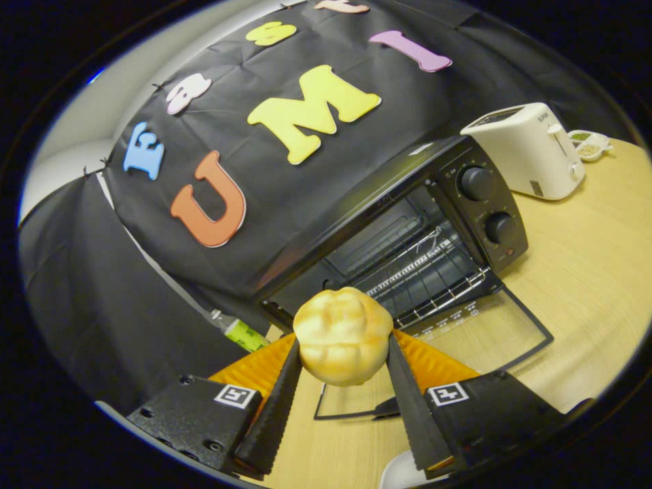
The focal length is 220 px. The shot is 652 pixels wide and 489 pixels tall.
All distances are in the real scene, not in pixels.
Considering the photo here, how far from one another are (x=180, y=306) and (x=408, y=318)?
84.3 cm

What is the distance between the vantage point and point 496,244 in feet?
0.604

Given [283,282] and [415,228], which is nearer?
[283,282]

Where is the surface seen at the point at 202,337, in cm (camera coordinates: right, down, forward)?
(-48.9, 40.2, 69.1)

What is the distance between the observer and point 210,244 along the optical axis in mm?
715

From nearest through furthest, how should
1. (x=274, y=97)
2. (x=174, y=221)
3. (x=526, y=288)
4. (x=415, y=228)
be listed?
(x=526, y=288), (x=415, y=228), (x=274, y=97), (x=174, y=221)

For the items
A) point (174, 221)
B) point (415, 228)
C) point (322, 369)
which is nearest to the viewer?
point (322, 369)

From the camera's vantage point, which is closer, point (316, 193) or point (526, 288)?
point (526, 288)

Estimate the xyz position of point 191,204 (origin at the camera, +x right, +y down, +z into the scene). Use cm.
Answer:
(-49.7, -17.2, 70.4)

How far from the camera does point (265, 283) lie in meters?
0.256

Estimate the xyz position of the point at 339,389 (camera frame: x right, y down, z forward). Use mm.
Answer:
(15, 233, 249)

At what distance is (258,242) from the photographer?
0.675 metres

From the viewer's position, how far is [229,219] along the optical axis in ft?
2.239

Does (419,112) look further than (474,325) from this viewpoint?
Yes

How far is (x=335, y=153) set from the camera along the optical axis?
0.570m

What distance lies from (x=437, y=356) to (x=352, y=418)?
0.189 meters

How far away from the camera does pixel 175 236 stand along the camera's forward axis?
2.416 ft

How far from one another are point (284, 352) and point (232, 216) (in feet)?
2.157

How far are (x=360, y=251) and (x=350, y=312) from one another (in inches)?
12.42

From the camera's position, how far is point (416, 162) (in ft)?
0.611

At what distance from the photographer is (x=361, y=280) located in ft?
1.276

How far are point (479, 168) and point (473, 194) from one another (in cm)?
3.1

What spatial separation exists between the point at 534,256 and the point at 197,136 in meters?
1.025
